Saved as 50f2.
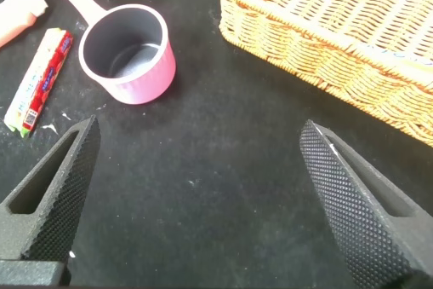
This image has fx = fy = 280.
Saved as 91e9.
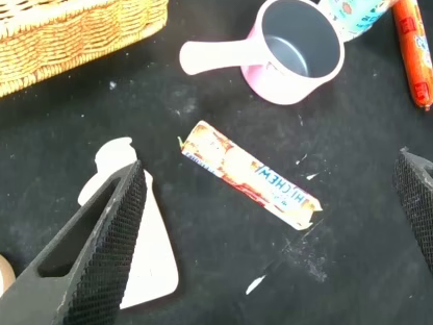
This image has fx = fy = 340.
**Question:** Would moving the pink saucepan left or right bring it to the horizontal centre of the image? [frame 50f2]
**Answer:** right

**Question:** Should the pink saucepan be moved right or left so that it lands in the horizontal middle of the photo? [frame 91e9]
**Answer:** left

